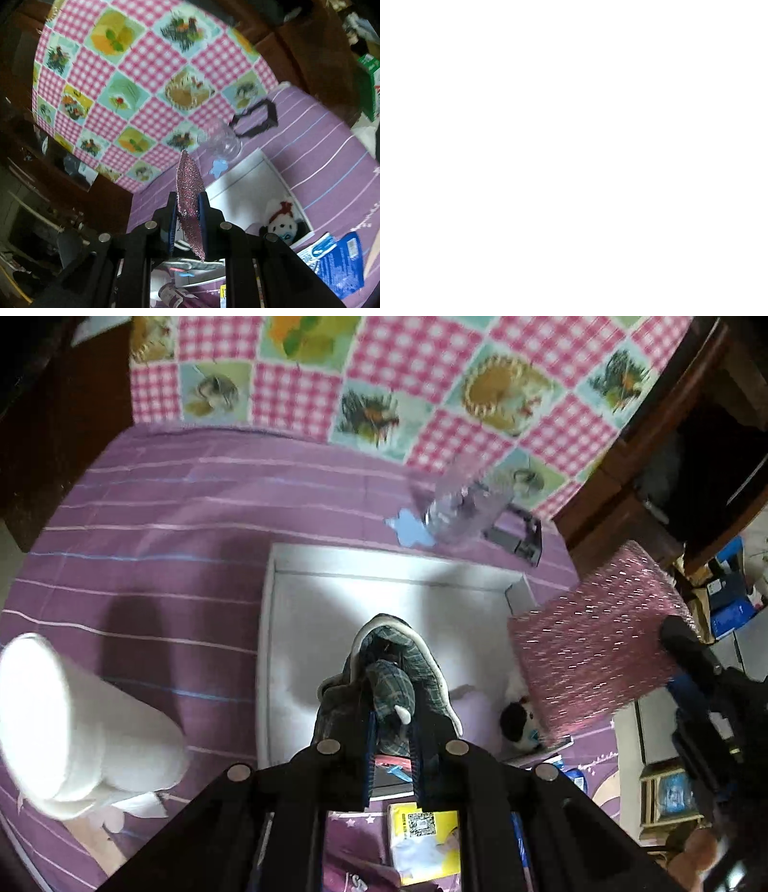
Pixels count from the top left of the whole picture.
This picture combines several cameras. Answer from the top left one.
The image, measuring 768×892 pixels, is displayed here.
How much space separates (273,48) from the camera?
0.308 metres

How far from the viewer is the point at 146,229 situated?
0.071 meters

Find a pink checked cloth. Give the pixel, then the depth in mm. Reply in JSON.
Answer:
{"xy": [149, 70], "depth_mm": 312}

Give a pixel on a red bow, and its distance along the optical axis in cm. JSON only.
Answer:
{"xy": [286, 208], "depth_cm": 17.5}

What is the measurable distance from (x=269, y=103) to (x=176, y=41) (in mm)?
274

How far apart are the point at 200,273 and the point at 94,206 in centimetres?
93.6

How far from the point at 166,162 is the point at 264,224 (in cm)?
44.4

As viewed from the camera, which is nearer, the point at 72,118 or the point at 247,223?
the point at 247,223

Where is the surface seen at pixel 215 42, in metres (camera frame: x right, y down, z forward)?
(0.060, -0.262, 0.279)

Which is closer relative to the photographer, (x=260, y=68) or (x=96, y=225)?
(x=260, y=68)

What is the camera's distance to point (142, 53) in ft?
0.906

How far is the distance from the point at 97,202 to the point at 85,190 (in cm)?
14.2

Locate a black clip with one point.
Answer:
(260, 119)

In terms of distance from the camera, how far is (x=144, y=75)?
0.319m

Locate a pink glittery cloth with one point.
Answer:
(188, 183)

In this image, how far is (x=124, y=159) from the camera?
547 millimetres

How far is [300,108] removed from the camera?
0.900ft

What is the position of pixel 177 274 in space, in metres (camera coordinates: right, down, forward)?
(-0.025, 0.247, 0.238)

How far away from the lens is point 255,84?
14.82 inches

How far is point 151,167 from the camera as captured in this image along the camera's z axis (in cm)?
59.2

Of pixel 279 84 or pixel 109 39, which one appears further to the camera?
pixel 279 84
